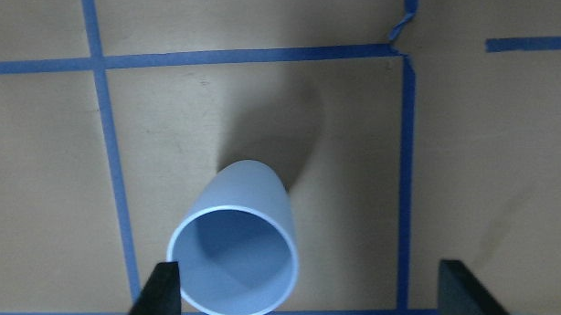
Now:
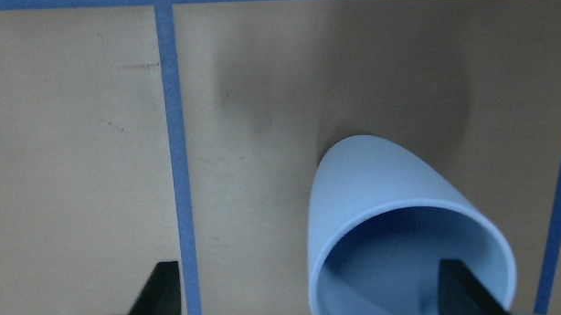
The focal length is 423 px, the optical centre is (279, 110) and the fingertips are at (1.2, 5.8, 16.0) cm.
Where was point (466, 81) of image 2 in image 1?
[322, 120]
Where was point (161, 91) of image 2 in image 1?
[101, 129]
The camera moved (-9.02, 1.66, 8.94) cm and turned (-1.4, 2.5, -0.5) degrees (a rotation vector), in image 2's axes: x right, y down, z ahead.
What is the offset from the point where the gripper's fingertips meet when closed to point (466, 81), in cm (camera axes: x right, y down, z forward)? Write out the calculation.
Same point in image 1: (322, 120)
Lens distortion: small
Corrected for the turn = (322, 120) rotated by (1.4, -2.5, 0.5) degrees = (303, 110)
Parallax in x = 303 - 466 = -163 px
Pixels from centre = 303 - 279 = 24 px
Depth = (focal length * move right - pixels from centre * move ahead) / parallax = (423 * (-9.02) - 24 * 8.94) / (-163) = (-3815.46 - 214.56) / (-163) = -4030.02 / (-163) = 24.7 cm
Right of the camera = (x - centre x) * depth / focal length = (466 - 279) * 24.7 / 423 = 10.9 cm
Down from the camera = (y - centre y) * depth / focal length = (81 - 110) * 24.7 / 423 = -1.7 cm
From the fingertips = (right, down, depth) - fingertips = (10.9, -1.7, 24.7) - (1.2, 5.8, 16.0) = (9.7, -7.5, 8.7) cm
Would the fingertips close on that exact spot? no
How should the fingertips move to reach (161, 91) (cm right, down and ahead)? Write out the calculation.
Same point in image 1: (101, 129)
Lens distortion: small
Corrected for the turn = (101, 129) rotated by (1.4, -2.5, 0.5) degrees = (79, 117)
Parallax in x = 79 - 161 = -82 px
Pixels from centre = 79 - 279 = -200 px
Depth = (focal length * move right - pixels from centre * move ahead) / parallax = (423 * (-9.02) - (-200) * 8.94) / (-82) = (-3815.46 - (-1788)) / (-82) = -2027.46 / (-82) = 24.7 cm
Right of the camera = (x - centre x) * depth / focal length = (161 - 279) * 24.7 / 423 = -6.9 cm
Down from the camera = (y - centre y) * depth / focal length = (91 - 110) * 24.7 / 423 = -1.1 cm
From the fingertips = (right, down, depth) - fingertips = (-6.9, -1.1, 24.7) - (1.2, 5.8, 16.0) = (-8.1, -6.9, 8.7) cm
Would the fingertips close on that exact spot? no
